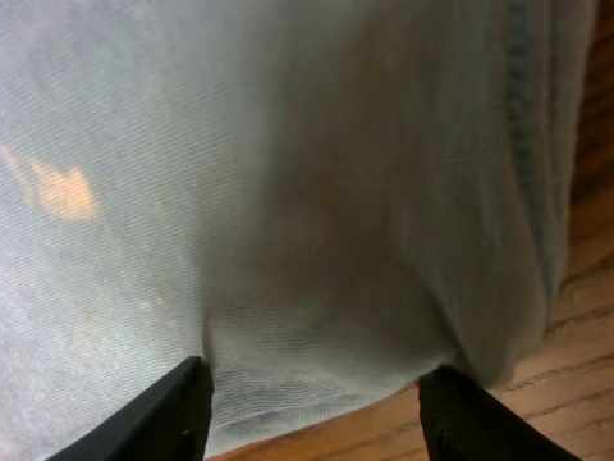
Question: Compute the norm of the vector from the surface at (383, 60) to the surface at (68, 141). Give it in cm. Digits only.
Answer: 6.4

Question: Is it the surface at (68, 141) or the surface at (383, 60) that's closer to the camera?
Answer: surface at (383, 60)

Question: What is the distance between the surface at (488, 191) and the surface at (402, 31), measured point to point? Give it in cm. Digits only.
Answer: 2.9

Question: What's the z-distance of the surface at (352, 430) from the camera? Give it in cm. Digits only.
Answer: 11.1

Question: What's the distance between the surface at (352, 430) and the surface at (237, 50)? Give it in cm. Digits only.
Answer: 9.7

